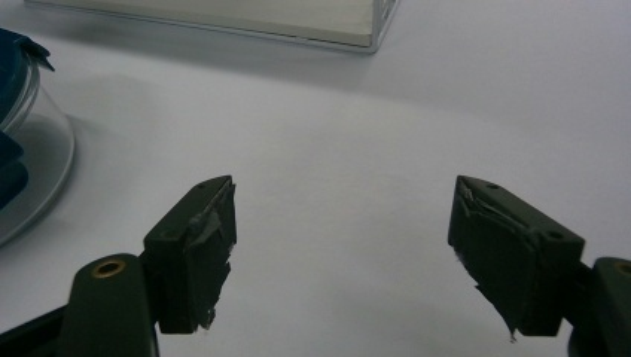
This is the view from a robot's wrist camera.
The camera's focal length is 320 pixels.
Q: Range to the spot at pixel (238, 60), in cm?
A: 25.8 cm
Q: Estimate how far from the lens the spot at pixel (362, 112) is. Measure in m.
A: 0.215 m
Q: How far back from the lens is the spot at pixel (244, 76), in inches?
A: 9.7 in
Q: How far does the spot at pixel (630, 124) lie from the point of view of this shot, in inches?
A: 7.5 in
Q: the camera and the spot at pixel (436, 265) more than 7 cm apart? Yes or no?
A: yes
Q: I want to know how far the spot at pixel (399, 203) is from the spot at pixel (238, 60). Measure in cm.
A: 17.2 cm
